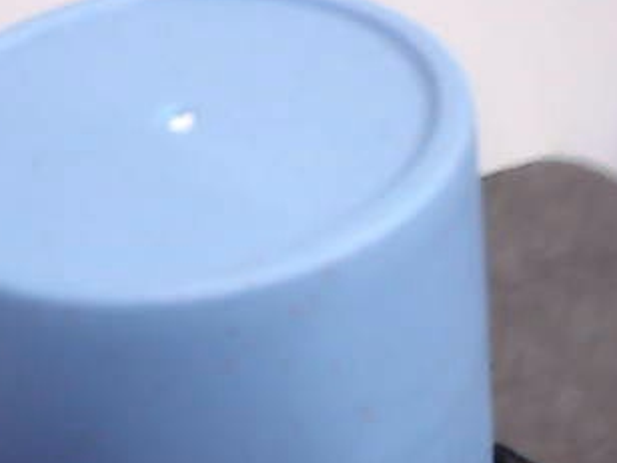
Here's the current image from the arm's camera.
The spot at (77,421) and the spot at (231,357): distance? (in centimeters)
About 1.5 cm.
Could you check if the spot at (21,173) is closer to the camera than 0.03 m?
No.
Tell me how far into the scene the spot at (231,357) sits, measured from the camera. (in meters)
About 0.073 m.
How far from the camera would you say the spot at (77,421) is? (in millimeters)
About 76 mm.
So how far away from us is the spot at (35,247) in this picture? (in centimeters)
About 7.6 cm.
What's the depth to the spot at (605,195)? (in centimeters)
About 107.4 cm.
